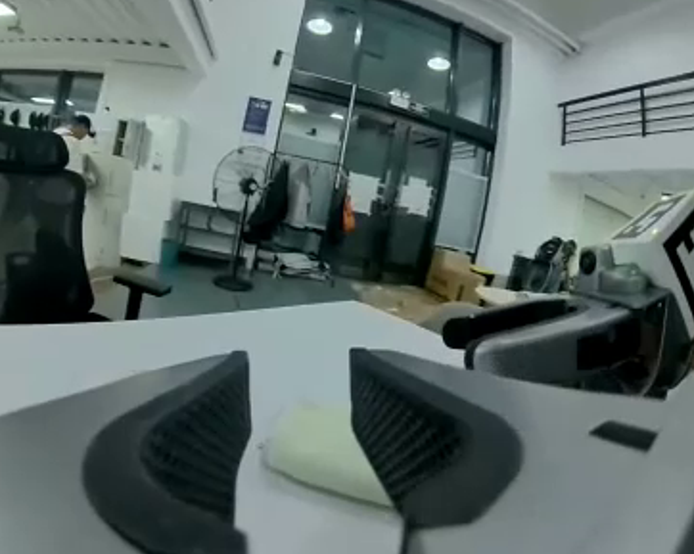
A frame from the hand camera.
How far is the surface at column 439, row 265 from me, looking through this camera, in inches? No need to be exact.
160
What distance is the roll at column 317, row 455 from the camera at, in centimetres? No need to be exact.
33
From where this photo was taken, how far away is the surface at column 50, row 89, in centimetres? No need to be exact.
219
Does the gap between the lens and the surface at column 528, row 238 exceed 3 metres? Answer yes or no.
Yes
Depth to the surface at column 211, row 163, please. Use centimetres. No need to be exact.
294
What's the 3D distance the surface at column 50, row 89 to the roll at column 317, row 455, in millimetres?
5270
